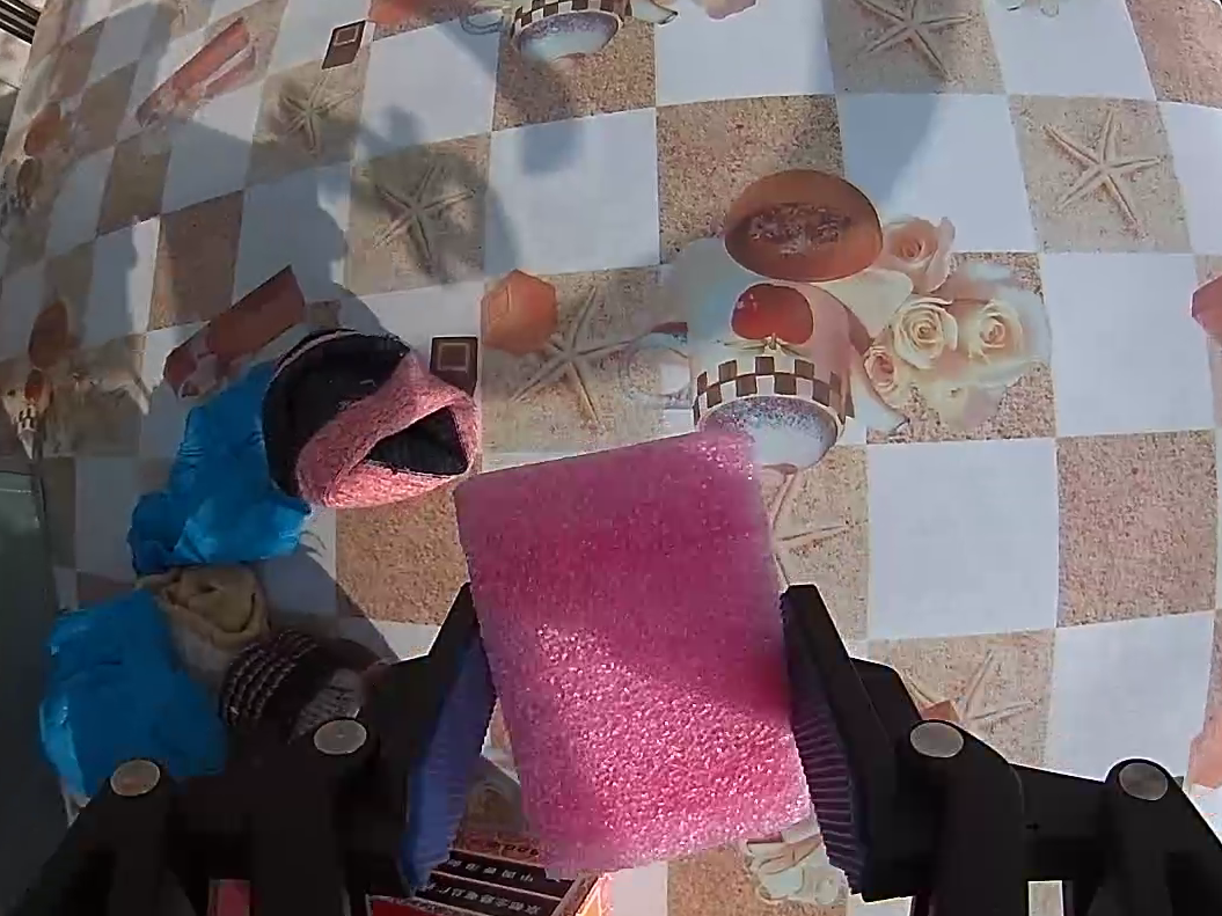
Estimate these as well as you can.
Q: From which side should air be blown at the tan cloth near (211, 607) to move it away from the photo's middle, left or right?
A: right
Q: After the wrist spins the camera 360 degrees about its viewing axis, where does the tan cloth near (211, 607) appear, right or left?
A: left
